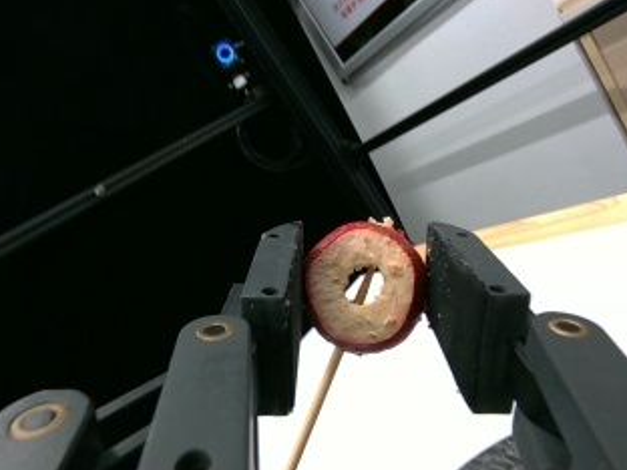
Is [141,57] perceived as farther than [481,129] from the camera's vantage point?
No

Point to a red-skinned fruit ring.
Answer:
(388,312)

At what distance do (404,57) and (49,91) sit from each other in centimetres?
107.0

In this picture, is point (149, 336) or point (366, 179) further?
point (366, 179)

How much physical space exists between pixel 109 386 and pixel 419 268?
4.008 ft

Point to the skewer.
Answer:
(316, 408)

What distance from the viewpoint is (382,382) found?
1.153 ft

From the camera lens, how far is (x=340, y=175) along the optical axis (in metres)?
1.512

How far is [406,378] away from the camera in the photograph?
0.336 m

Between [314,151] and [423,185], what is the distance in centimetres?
46.4

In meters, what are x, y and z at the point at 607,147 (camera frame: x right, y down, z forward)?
(0.874, -0.259, 1.255)

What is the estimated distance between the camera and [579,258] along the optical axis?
0.330 m

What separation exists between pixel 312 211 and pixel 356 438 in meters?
1.271

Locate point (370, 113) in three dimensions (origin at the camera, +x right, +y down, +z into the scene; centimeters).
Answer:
(21.8, -46.0, 164.2)

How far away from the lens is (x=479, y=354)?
0.075 metres

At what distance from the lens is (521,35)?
120.7 cm

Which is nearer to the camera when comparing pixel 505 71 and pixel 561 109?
pixel 505 71

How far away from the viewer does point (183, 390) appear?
57mm

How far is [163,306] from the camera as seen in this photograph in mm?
1238
